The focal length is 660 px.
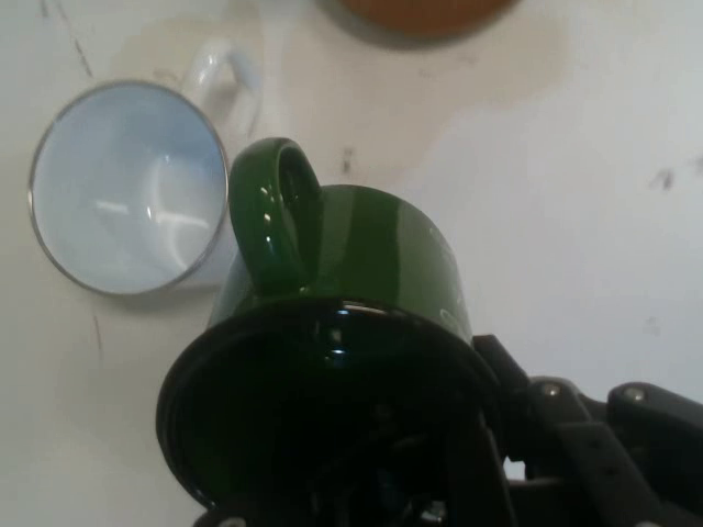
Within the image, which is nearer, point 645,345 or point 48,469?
point 645,345

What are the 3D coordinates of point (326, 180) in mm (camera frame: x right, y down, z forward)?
(-15, -48, 385)

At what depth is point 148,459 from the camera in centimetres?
41.5

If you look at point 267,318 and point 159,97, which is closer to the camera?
point 267,318

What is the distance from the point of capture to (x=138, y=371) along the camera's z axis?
1.359 feet

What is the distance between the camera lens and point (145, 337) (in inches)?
16.25

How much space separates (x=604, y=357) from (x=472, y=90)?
6.34 inches

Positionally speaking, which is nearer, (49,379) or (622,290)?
(622,290)

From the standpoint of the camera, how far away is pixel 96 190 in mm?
351

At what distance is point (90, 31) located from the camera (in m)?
0.414

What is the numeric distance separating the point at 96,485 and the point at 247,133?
0.792 ft

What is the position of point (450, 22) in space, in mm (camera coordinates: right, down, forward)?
(53, -130, 360)

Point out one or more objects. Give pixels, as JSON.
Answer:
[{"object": "green mug", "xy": [342, 331]}]

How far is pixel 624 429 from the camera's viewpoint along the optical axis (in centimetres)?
14.0

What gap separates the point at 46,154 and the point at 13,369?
186mm

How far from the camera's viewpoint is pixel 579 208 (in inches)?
14.05

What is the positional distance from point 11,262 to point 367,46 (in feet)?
0.864

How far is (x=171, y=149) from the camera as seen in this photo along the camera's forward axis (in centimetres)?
36.7
